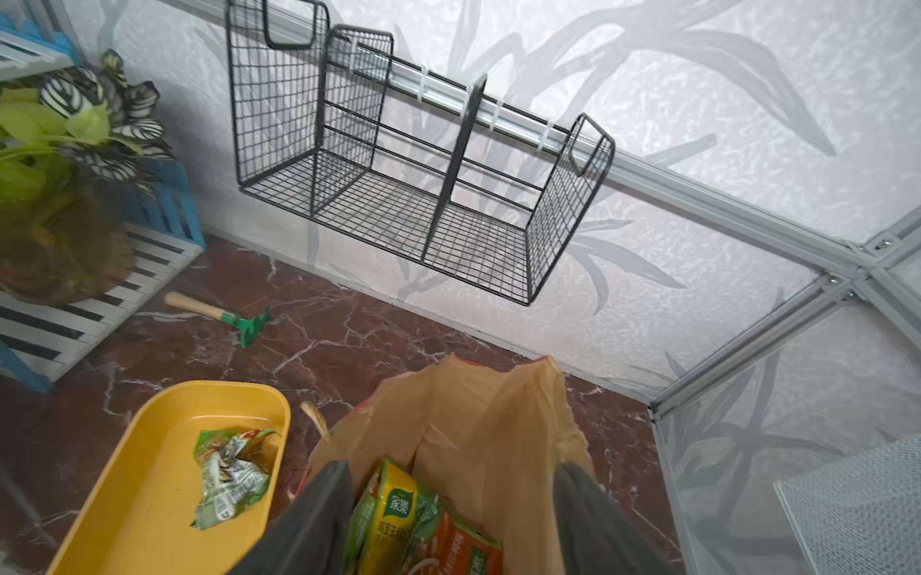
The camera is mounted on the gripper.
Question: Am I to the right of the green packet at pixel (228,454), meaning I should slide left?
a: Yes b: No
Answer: a

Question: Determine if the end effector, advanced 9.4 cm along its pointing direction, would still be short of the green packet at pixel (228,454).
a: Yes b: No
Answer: a

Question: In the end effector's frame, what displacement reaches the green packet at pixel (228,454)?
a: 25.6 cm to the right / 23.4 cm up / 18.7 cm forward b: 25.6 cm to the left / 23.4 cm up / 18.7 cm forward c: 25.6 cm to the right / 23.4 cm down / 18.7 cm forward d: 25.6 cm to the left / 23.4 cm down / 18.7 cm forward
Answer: d

